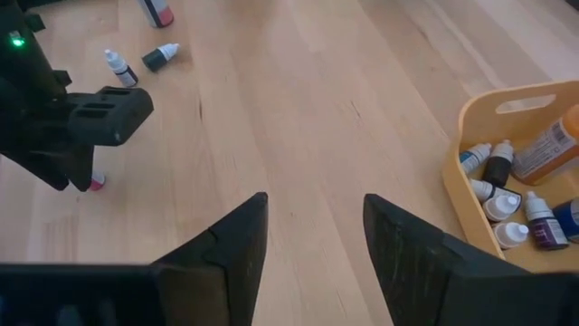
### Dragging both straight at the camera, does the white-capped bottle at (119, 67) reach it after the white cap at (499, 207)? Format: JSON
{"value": "yes"}

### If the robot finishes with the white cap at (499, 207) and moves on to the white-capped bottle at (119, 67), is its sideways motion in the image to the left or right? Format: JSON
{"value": "left"}

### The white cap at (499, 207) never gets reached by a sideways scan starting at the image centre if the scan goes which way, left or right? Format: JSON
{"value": "left"}

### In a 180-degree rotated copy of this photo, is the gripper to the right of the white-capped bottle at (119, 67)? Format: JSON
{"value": "no"}

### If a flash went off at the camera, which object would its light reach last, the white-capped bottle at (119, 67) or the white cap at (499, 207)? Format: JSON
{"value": "the white-capped bottle"}

